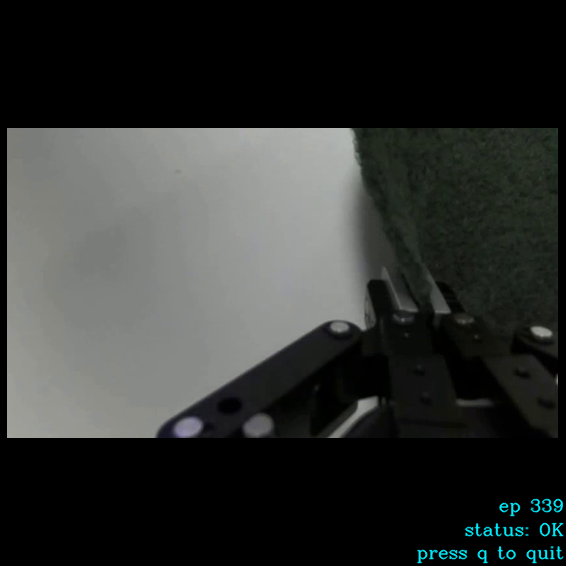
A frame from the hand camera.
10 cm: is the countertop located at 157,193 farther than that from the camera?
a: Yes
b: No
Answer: a
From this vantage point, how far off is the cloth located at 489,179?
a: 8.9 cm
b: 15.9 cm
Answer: b
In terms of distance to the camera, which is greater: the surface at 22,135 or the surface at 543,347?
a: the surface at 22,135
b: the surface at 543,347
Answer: a
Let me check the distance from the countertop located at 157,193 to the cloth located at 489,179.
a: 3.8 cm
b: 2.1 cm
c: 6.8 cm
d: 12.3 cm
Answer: d
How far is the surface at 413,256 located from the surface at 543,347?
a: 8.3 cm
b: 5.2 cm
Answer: b
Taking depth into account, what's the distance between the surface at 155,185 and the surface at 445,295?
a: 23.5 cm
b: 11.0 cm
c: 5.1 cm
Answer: b
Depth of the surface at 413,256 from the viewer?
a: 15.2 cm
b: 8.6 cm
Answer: a
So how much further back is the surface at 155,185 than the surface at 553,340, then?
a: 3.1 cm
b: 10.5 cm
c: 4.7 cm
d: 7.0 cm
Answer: c
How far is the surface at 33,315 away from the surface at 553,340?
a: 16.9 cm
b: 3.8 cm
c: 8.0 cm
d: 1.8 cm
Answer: a
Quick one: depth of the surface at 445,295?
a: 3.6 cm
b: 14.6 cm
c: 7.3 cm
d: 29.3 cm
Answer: b
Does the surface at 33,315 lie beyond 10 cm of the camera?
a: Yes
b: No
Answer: a
